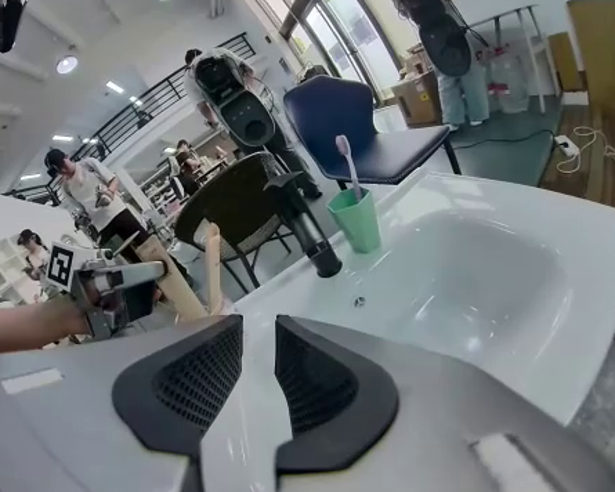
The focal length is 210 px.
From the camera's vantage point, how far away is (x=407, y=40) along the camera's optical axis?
196.8cm

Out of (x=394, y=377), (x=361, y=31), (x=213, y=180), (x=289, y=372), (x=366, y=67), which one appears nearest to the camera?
(x=394, y=377)

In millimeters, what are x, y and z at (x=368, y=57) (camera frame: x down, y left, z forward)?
(-3040, -1176, 2680)

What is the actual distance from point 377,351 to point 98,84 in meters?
6.436

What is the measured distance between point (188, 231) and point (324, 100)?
0.787 metres

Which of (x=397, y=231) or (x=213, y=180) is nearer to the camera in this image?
(x=397, y=231)

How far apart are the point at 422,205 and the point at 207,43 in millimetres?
6398

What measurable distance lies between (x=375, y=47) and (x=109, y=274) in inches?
159.80

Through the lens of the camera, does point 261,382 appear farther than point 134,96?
No

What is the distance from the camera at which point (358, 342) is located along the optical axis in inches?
3.30

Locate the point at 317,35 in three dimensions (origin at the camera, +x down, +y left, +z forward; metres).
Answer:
(-4.042, -0.410, 2.931)

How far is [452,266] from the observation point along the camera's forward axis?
0.265 m

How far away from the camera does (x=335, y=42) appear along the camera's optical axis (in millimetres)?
2826

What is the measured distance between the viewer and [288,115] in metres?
0.756

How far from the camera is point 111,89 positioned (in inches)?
105.73

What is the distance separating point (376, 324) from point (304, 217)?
16.4cm

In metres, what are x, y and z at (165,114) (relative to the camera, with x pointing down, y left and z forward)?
(-3.081, 3.264, 3.565)

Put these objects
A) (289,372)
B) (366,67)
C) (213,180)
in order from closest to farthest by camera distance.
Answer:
(289,372), (213,180), (366,67)

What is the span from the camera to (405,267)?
0.991 feet

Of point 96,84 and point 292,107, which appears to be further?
point 96,84

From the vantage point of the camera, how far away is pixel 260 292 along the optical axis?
1.242 ft

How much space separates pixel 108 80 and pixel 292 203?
244.87 inches

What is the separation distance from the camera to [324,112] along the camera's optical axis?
2.576 ft
